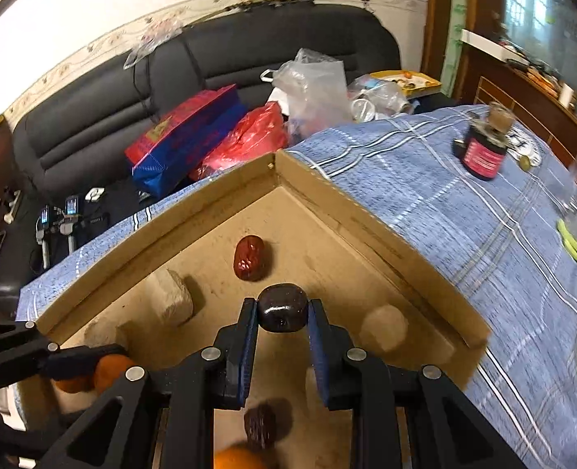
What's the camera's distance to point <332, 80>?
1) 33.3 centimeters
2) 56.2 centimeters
2)
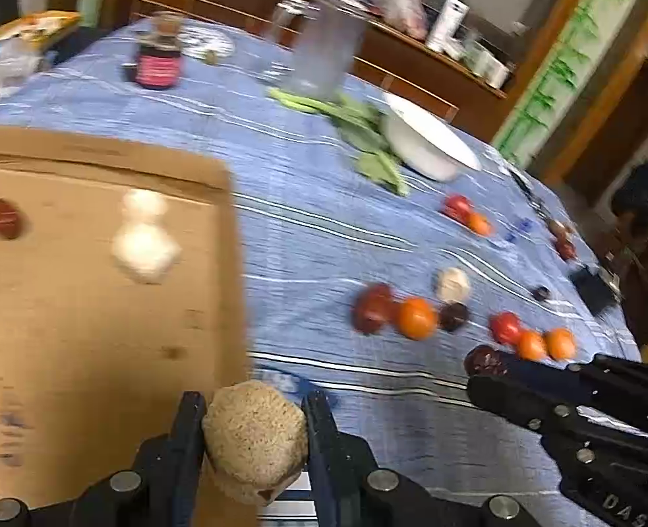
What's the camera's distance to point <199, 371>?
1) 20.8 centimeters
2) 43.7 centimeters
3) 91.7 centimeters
1)
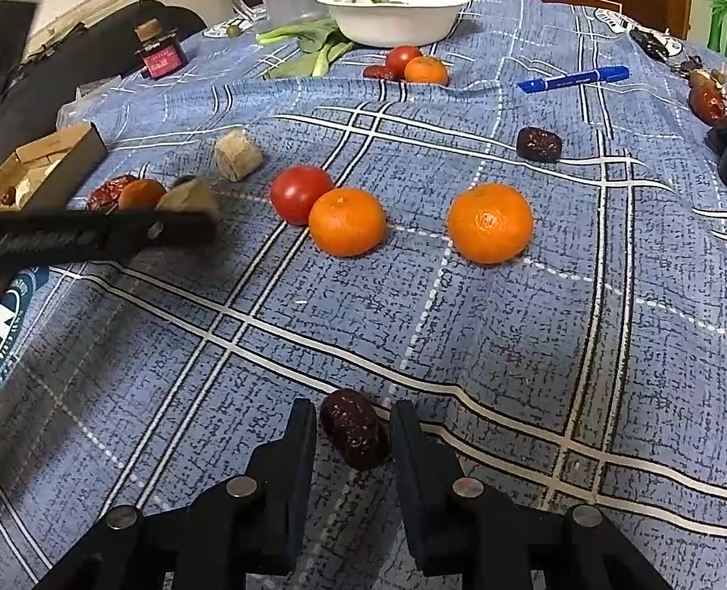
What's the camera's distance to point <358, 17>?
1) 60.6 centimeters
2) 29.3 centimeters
2)
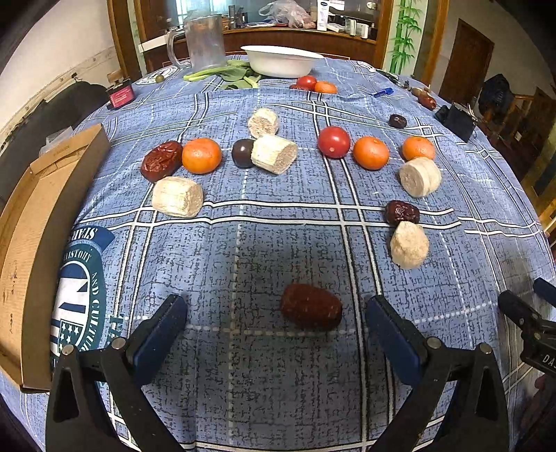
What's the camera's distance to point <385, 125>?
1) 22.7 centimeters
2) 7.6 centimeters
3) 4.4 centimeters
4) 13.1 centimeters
1)
